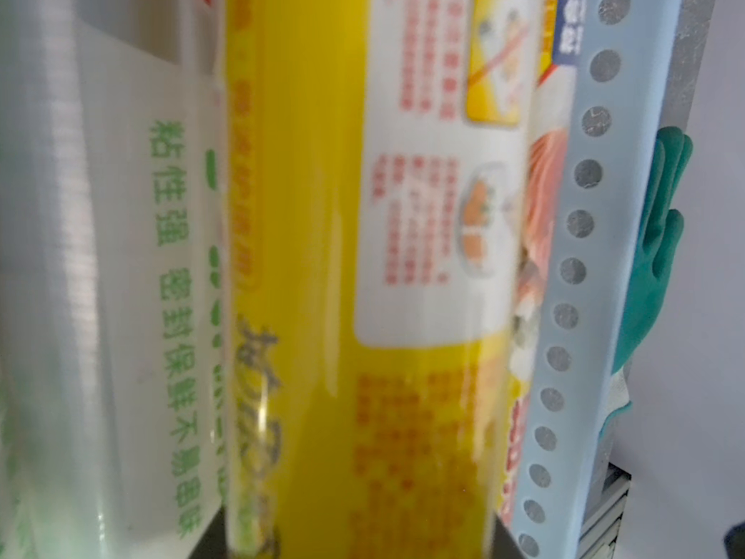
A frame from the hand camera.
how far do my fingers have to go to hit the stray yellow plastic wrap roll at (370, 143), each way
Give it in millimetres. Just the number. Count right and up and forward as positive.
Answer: 3, 75, -11
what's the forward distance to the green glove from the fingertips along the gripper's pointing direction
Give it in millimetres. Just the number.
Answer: 254
